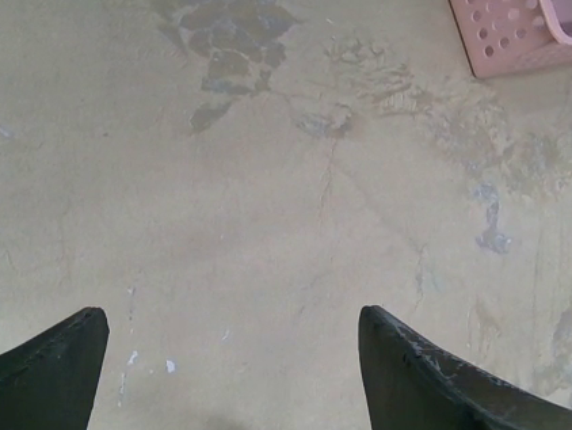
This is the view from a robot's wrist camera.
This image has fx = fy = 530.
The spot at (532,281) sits 43.5 cm from the camera.
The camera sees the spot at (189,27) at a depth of 33.5 cm.
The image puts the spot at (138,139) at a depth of 30.8 cm.
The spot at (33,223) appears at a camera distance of 27.4 cm.
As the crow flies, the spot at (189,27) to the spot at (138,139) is 8.3 cm.
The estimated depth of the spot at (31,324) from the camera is 26.5 cm.
